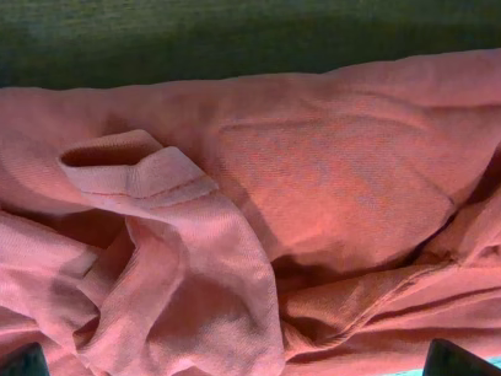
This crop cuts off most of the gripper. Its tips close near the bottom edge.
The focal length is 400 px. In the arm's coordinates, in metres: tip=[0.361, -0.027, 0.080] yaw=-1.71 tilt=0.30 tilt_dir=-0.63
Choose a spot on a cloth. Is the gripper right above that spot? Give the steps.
Cloth: pixel (236, 234)
Spot straight below the gripper: (214, 281)
Offset right in the picture ~ 0.007 m
Offset up in the picture ~ 0.021 m
Picture right, in the arm's axes = (cos(yaw), sin(yaw)) = (cos(-1.71), sin(-1.71)) = (-0.139, -0.990)
Picture up, in the arm's axes = (-sin(yaw), cos(yaw)) = (0.990, -0.139)
Move = offset right * picture right + offset up * picture up = 0.007 * (-0.139, -0.990) + 0.021 * (0.990, -0.139) = (0.020, -0.010) m
Target = tip + move = (0.361, -0.027) + (0.020, -0.010) = (0.381, -0.037) m
Length of the move = sqrt(0.020**2 + (-0.010)**2) = 0.022 m
Lined up (within 0.02 m)? 0.022 >= 0.02, so no
